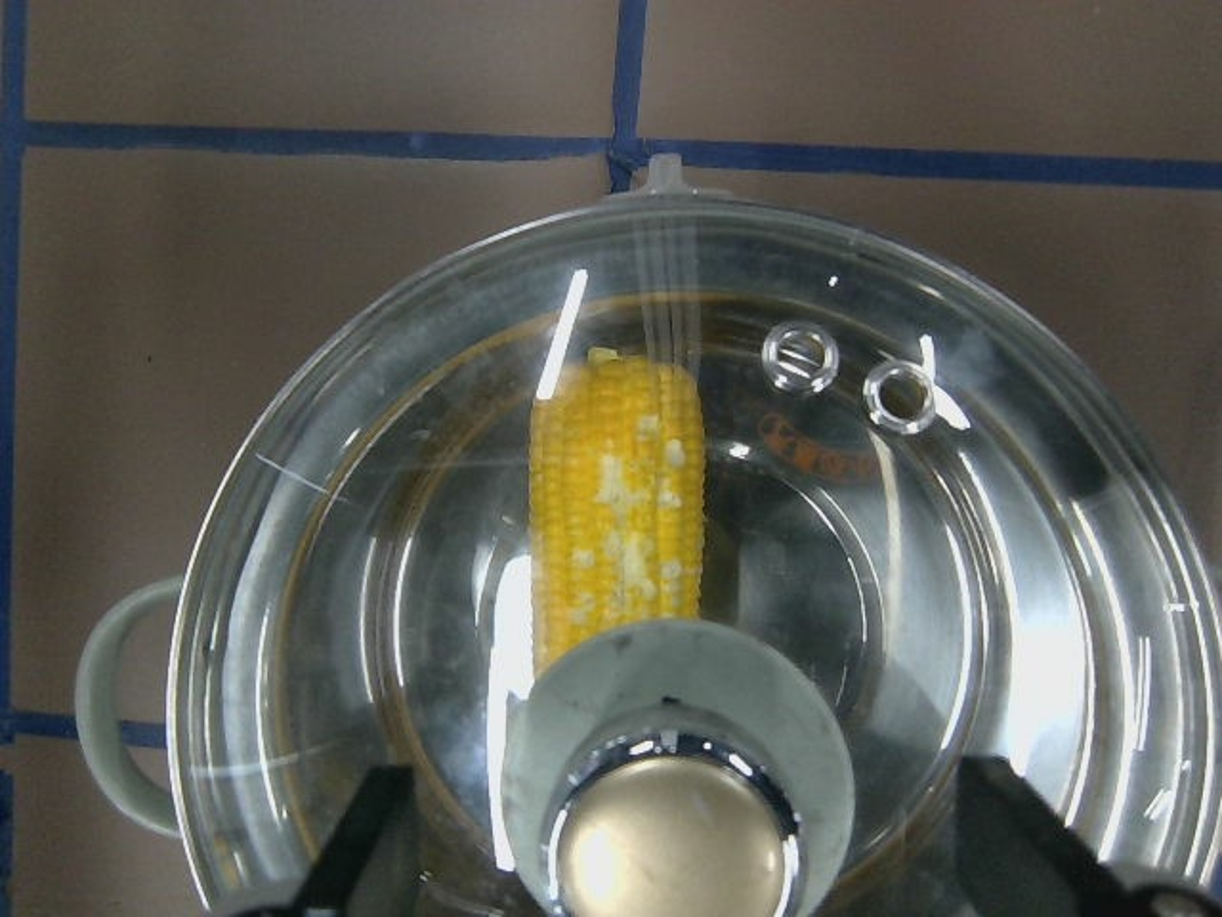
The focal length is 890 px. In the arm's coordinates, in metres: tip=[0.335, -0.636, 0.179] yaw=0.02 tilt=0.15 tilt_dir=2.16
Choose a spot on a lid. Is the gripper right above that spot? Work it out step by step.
Lid: at (757, 421)
Spot straight below the gripper: (680, 778)
Offset right in the image ≈ 0.024 m
Offset up in the image ≈ 0.071 m
Image right, in the arm's axes = (cos(yaw), sin(yaw)) = (cos(0.02), sin(0.02)) = (1.000, 0.020)
Image up, in the arm's axes = (-sin(yaw), cos(yaw)) = (-0.020, 1.000)
Move = offset right * image right + offset up * image up = 0.024 * (1.000, 0.020) + 0.071 * (-0.020, 1.000) = (0.023, 0.071) m
Target = tip + move = (0.335, -0.636) + (0.023, 0.071) = (0.358, -0.565) m
Distance to move = sqrt(0.023^2 + 0.071^2) = 0.075 m
Lined up (within 0.02 m)? 0.075 >= 0.02, so no
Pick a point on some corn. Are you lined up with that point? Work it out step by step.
Corn: at (617, 438)
Spot straight below the gripper: (680, 778)
Offset right in the image ≈ -0.017 m
Offset up in the image ≈ 0.064 m
Image right, in the arm's axes = (cos(yaw), sin(yaw)) = (cos(0.02), sin(0.02)) = (1.000, 0.020)
Image up, in the arm's axes = (-sin(yaw), cos(yaw)) = (-0.020, 1.000)
Move = offset right * image right + offset up * image up = -0.017 * (1.000, 0.020) + 0.064 * (-0.020, 1.000) = (-0.018, 0.064) m
Target = tip + move = (0.335, -0.636) + (-0.018, 0.064) = (0.317, -0.572) m
Distance to move = sqrt((-0.018)^2 + 0.064^2) = 0.066 m
Lined up (within 0.02 m)? 0.066 >= 0.02, so no
